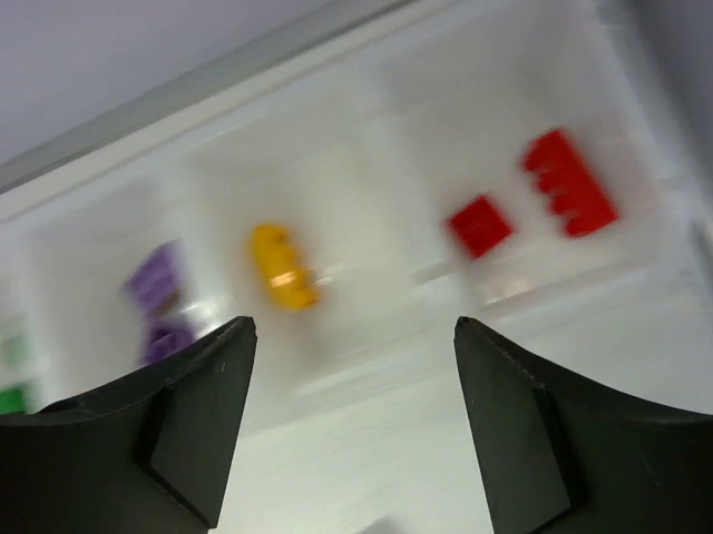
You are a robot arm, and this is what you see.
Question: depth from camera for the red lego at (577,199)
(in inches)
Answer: The depth is 9.9 in.

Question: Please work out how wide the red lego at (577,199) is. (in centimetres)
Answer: It's about 2.7 cm across.

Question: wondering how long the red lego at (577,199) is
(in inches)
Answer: around 2.4 in

